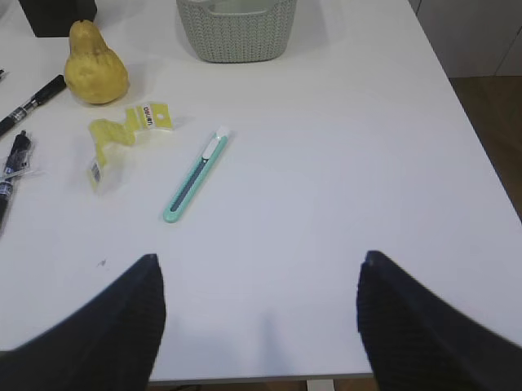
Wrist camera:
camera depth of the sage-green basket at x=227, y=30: 479 mm.
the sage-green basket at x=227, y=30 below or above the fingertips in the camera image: Above.
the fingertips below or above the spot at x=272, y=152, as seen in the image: Below.
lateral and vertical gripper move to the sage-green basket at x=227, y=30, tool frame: 30 mm to the left; 38 mm up.
